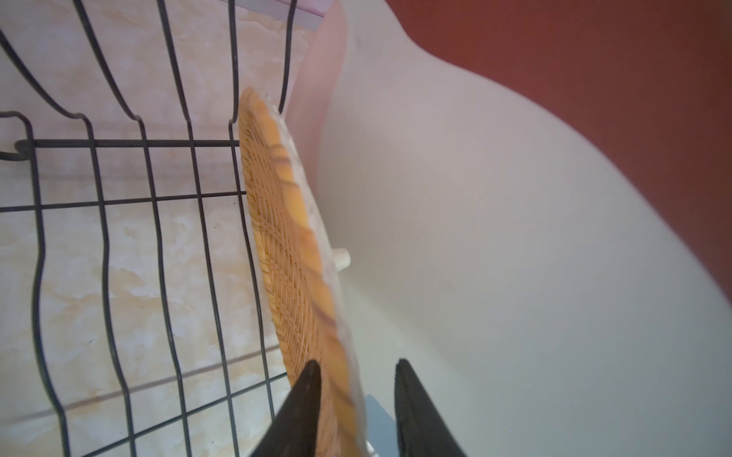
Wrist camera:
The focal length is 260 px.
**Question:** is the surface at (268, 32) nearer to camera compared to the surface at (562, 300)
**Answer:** No

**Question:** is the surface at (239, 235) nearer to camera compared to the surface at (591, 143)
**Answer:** No

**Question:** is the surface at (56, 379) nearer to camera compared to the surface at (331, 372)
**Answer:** No

